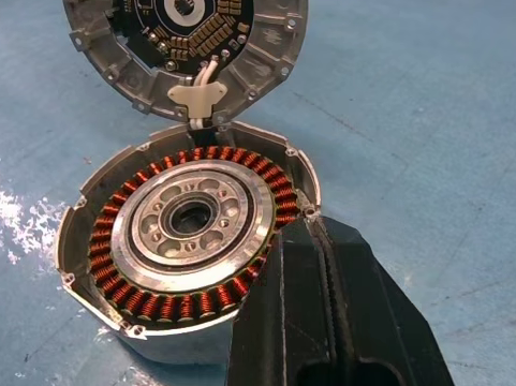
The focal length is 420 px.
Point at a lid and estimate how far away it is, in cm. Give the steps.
Location: (187, 16)
Edge pixels: (71, 26), (305, 26)
Apparent size = 305 - 71 = 234 px
Physical size ≈ 9.3 cm
Distance = focal length * physical size / apparent size = 420 * 9.3 / 234 = 16.7 cm
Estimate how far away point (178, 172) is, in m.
0.174
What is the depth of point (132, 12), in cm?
16.7
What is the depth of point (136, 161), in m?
0.183
